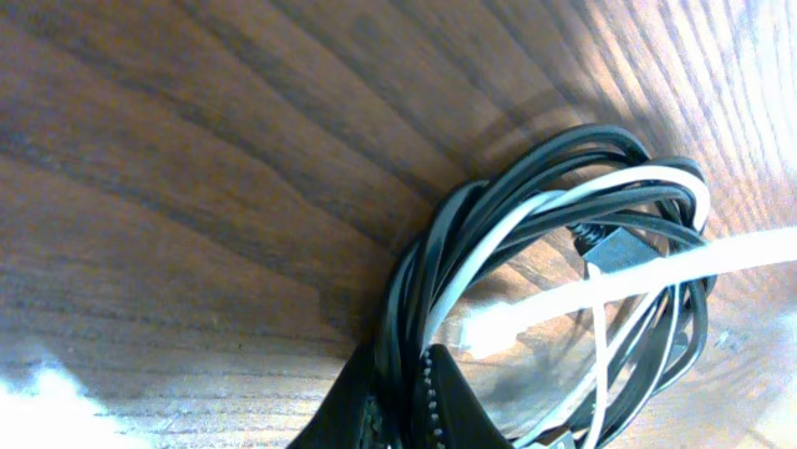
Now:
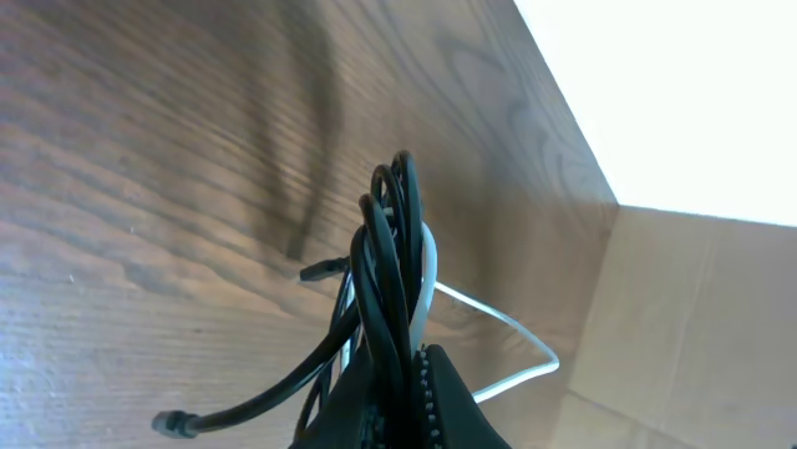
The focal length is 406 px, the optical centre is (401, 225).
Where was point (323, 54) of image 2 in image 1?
out of view
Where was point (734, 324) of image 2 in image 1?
out of view
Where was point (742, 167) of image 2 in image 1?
out of view
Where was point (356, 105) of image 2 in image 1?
out of view
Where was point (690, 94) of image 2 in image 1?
out of view
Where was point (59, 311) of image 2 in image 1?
[186, 383]
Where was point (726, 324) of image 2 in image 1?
out of view
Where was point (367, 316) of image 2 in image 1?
on the gripper
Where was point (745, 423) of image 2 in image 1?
out of view
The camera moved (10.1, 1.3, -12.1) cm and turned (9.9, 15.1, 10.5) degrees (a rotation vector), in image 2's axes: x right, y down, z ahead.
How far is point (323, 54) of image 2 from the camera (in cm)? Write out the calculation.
Same point in image 1: out of view, so can't triangulate
Depth ≈ 25.5 cm
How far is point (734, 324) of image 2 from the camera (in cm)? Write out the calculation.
Same point in image 1: out of view, so can't triangulate
Depth ≈ 70.1 cm
